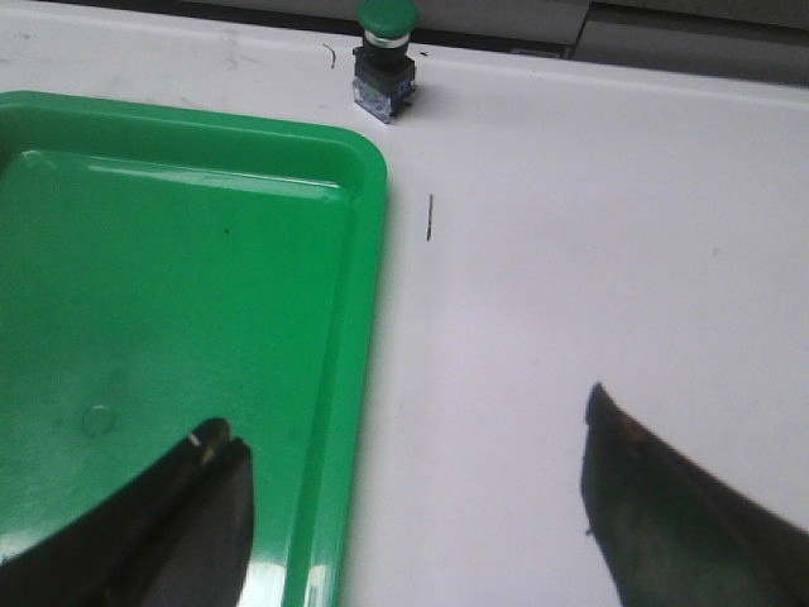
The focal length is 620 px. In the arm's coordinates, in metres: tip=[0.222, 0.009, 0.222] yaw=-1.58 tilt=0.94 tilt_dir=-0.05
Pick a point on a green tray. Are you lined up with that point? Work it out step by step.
Green tray: at (190, 253)
Going straight down, the gripper lands at: (394, 602)
Offset right in the image ~ -0.120 m
Offset up in the image ~ 0.186 m
Image right, in the arm's axes = (cos(yaw), sin(yaw)) = (cos(-1.58), sin(-1.58)) = (-0.009, -1.000)
Image up, in the arm's axes = (-sin(yaw), cos(yaw)) = (1.000, -0.009)
Move = offset right * image right + offset up * image up = -0.120 * (-0.009, -1.000) + 0.186 * (1.000, -0.009) = (0.187, 0.118) m
Target = tip + move = (0.222, 0.009) + (0.187, 0.118) = (0.409, 0.127) m
Distance to move = sqrt(0.187**2 + 0.118**2) = 0.221 m
Lined up (within 0.02 m)? 0.221 >= 0.02, so no
